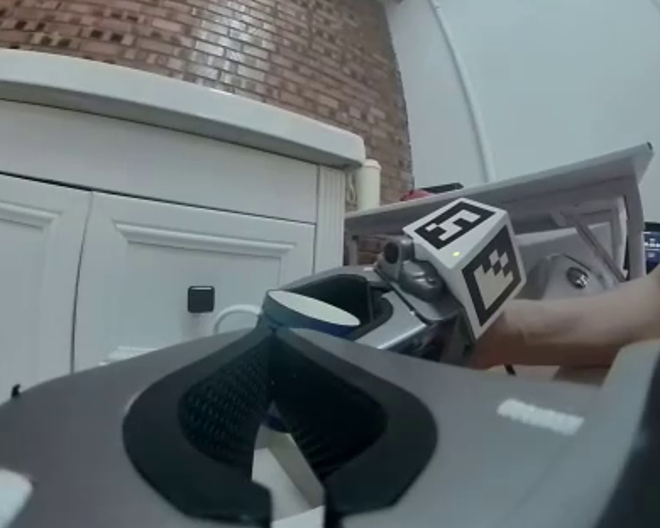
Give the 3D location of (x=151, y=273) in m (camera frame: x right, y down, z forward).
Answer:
(-0.196, 0.018, 0.243)

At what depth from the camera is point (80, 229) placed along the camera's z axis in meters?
0.189

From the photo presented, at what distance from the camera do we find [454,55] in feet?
3.555

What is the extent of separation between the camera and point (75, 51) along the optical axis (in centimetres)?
38.6

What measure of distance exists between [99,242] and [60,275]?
2.25 inches

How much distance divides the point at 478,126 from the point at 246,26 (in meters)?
1.151

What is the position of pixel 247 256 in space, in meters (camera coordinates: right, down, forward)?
(-0.103, -0.008, 0.313)

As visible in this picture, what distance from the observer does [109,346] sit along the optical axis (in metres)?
0.214

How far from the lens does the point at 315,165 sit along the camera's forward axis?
0.374m

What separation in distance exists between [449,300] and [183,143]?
32.2 centimetres

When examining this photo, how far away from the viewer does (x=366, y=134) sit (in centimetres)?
115.5

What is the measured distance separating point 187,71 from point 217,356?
99.8 centimetres

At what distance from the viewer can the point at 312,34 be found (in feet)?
3.204

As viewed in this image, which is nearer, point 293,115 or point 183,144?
point 183,144

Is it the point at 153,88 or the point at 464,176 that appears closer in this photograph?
the point at 153,88

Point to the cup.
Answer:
(310, 310)

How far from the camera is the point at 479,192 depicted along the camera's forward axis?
1.622 ft

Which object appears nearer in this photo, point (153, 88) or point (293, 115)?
point (153, 88)
